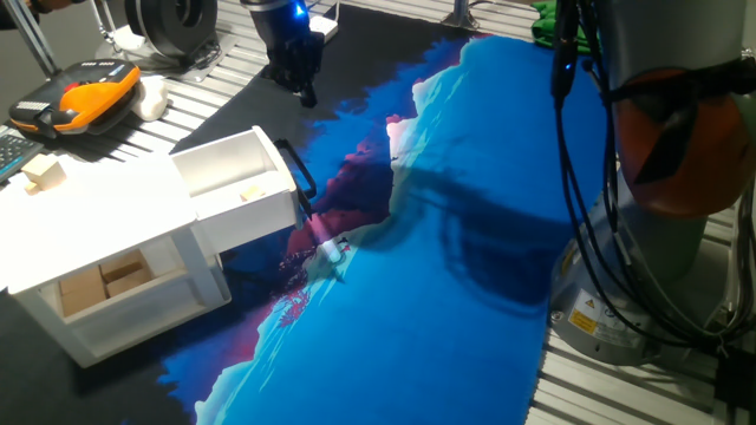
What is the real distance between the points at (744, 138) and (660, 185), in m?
0.07
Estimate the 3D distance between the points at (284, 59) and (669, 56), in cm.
48.2
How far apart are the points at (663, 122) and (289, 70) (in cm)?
50.5
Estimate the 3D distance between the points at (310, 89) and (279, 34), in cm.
11.6
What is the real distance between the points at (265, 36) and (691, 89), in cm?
51.3
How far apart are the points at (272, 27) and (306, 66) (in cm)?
9.2
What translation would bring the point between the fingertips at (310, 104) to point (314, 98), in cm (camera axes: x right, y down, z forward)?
0.9, -0.7, -1.1
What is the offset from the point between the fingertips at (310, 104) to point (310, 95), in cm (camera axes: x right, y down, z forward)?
0.3, -1.0, -2.3
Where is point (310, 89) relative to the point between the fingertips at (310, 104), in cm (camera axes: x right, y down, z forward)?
0.3, -1.9, -2.0
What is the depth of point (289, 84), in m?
0.77
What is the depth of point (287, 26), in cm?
71.4
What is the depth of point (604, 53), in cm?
51.5
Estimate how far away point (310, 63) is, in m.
0.79
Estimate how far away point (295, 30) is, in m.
0.72
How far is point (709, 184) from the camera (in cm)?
47.7
